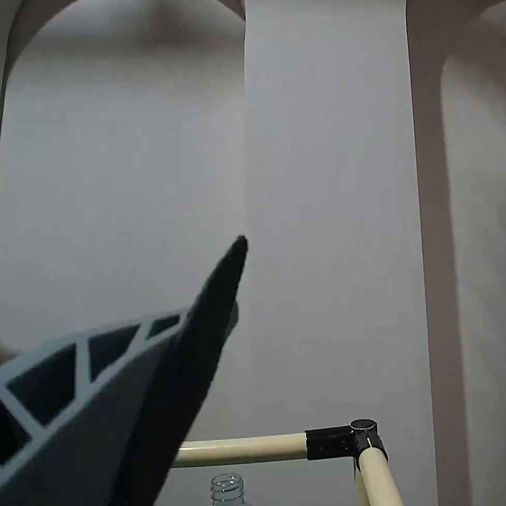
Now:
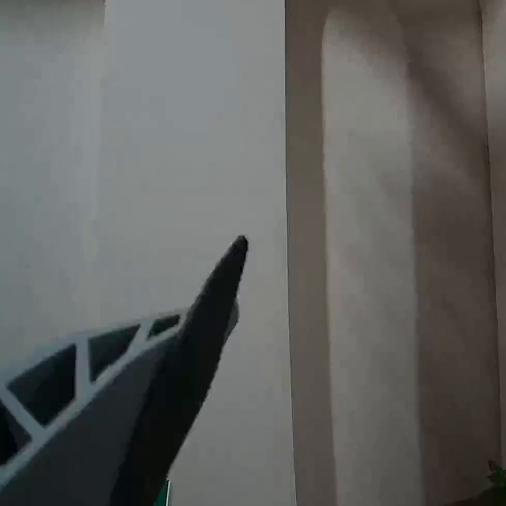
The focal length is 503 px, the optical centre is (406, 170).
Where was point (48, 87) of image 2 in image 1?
[190, 145]
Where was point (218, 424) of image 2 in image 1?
hidden
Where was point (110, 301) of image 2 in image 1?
[259, 347]
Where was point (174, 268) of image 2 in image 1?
[319, 313]
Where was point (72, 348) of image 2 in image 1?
on the gripper
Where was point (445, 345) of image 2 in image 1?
out of view
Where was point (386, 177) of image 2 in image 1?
out of view
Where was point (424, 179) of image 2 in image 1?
out of view
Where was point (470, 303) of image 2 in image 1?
out of view
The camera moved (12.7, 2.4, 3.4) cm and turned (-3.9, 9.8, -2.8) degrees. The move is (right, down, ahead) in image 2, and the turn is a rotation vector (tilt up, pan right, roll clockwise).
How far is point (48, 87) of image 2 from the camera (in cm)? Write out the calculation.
Same point in image 1: (190, 145)
Lens distortion: too large to triangulate
Depth ≈ 137.8 cm
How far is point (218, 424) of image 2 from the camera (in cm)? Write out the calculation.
Same point in image 1: hidden, so can't triangulate
Depth ≈ 130.8 cm
